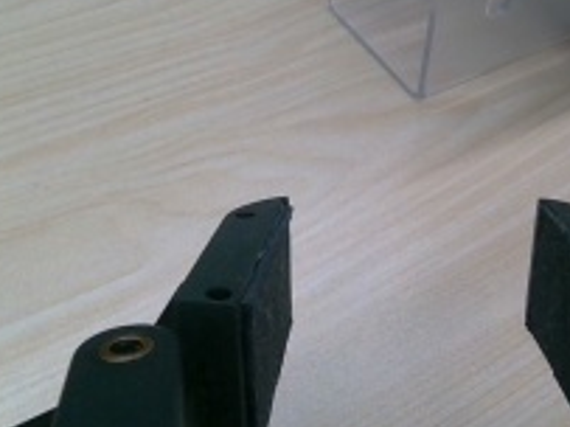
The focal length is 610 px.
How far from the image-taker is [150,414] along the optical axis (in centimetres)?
6.4

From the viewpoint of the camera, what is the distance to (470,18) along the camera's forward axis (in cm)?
19.9

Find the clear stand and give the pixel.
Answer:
[439,9]

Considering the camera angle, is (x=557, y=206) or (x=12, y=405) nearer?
(x=557, y=206)

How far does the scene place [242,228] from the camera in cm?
10.1

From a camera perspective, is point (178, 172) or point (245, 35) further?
point (245, 35)

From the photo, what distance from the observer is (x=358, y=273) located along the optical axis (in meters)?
0.177

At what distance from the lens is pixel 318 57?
23.6cm

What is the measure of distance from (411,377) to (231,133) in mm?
104

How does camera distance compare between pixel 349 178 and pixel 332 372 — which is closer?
pixel 332 372

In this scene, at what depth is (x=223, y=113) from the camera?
0.716 feet

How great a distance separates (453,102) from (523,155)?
34mm

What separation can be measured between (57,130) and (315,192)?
89 millimetres

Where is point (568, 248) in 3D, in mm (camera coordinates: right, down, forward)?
(44, 5, 90)

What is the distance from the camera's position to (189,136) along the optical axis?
0.696 ft

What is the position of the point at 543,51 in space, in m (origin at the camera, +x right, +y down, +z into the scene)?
(0.104, -0.065, 0.236)

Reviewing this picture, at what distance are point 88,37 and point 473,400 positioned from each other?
192mm

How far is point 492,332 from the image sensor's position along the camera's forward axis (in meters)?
0.162
